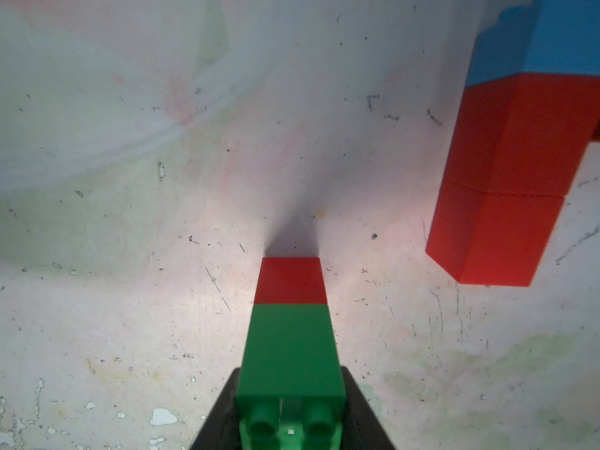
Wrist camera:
The red column is, relative to the gripper in this image, on the right.
Vertical direction in the photo, the red brick at (290,281) to the light blue brick at (559,42): up.
To come in line with the gripper, the light blue brick at (559,42) has to travel across the image to the left.
Considering only the image's vertical axis, the way the red brick at (290,281) lies from the red column is down.
Carrying the red brick at (290,281) to the light blue brick at (559,42) means a horizontal move to the right in the frame.
